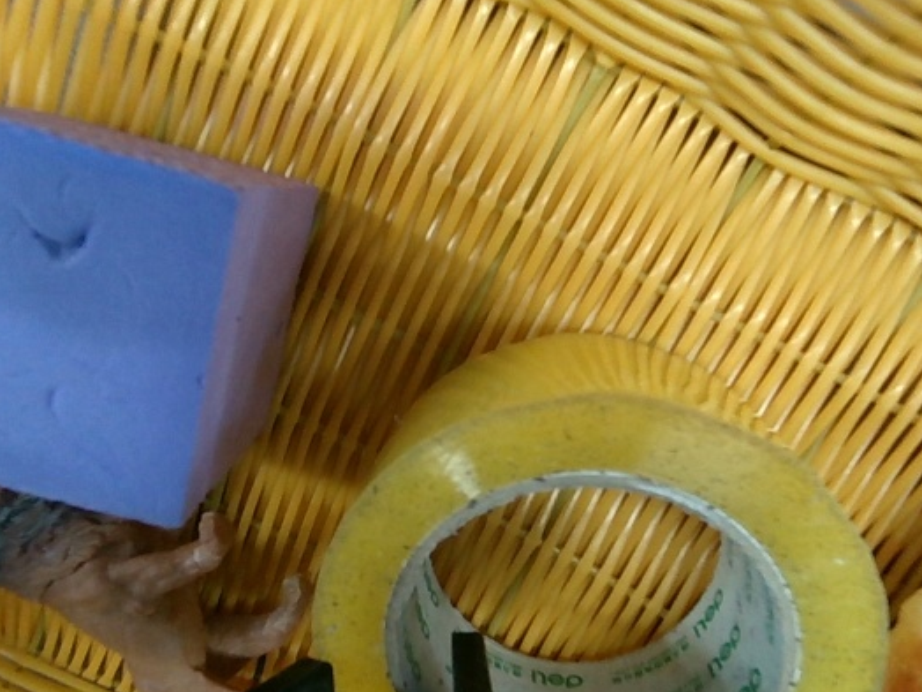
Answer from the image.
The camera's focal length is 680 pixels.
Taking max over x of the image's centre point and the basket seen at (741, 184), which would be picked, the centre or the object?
the object
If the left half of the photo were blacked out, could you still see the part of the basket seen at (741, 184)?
yes
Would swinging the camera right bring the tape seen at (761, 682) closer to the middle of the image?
yes
